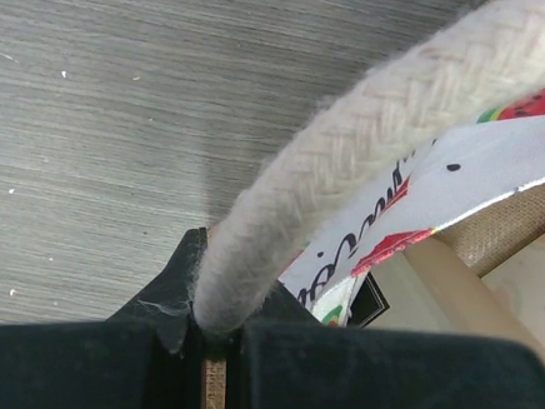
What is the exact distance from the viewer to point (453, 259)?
269 mm

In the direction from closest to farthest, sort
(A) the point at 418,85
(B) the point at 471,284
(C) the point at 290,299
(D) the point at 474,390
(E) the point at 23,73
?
1. (D) the point at 474,390
2. (A) the point at 418,85
3. (C) the point at 290,299
4. (E) the point at 23,73
5. (B) the point at 471,284

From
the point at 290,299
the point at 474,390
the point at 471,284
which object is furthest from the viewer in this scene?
the point at 471,284

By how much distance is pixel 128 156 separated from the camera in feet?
0.836

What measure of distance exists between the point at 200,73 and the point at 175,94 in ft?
0.055

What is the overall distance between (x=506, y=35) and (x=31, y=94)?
239mm

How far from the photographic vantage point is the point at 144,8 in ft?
0.746

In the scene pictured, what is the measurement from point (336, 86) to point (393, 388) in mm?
231

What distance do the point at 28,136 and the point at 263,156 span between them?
4.93 inches

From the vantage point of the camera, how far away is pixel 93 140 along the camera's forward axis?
0.818ft

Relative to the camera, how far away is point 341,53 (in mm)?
246

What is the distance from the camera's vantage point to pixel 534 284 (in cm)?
26.6

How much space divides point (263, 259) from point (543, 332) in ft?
0.737

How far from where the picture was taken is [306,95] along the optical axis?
0.252m

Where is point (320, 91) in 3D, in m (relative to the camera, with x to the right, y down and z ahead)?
(0.024, -0.058, 0.252)

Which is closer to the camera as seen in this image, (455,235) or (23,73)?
(23,73)

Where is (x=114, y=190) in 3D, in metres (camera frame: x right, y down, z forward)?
(-0.087, -0.008, 0.261)

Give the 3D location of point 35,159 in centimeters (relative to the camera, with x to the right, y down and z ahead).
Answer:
(-12.7, -2.4, 25.0)

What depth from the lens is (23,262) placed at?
0.272 metres

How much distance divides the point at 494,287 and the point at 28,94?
0.887 ft

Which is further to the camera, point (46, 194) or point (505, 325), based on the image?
point (46, 194)

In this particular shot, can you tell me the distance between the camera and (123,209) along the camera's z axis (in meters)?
0.266

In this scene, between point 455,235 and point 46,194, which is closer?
point 46,194
